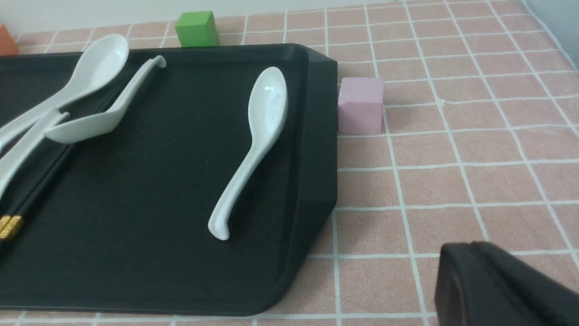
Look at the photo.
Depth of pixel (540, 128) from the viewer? About 345 mm.
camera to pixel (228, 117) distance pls About 402 mm.
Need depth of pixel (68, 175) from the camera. About 368 mm.
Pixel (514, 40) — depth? About 443 mm.
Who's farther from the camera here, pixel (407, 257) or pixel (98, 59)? Pixel (98, 59).
